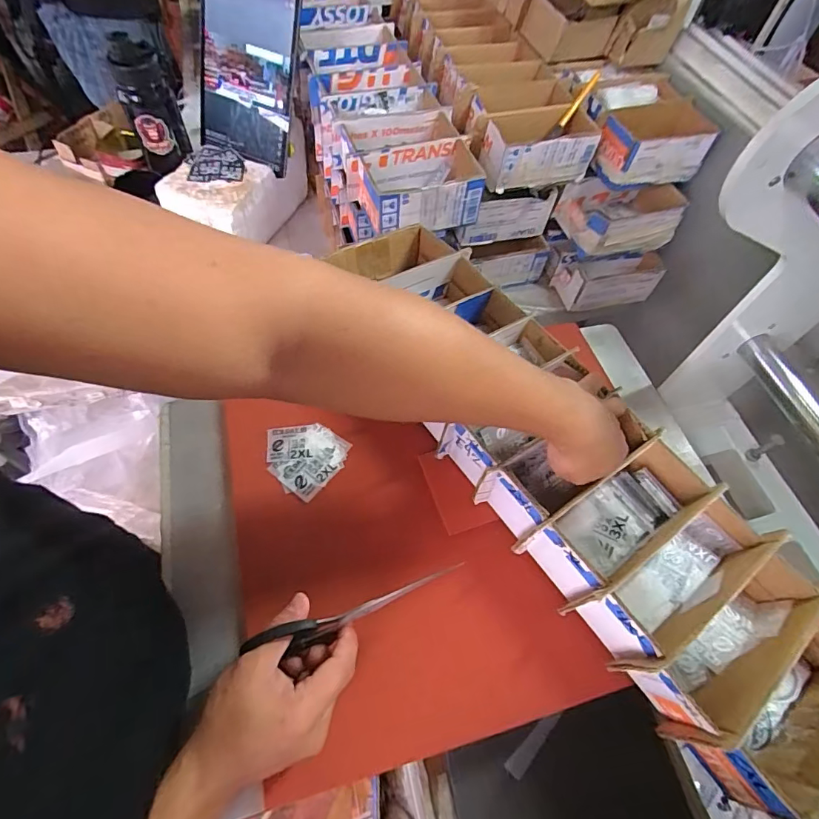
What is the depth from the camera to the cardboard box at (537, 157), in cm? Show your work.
Opposite edges: (477, 157), (600, 138)
True span across the view: about 18.8 cm
Apparent span = sqrt((600 - 477)^2 + (157 - 138)^2) = 124 px
Focal length: about 460 px
Distance = focal length * true span / apparent span = 460 * 18.8 / 124 = 69.7 cm
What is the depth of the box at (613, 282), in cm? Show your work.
Opposite edges: (549, 286), (664, 274)
True span across the view: about 19.9 cm
Apparent span = sqrt((664 - 549)^2 + (286 - 274)^2) = 116 px
Distance = focal length * true span / apparent span = 460 * 19.9 / 116 = 78.9 cm
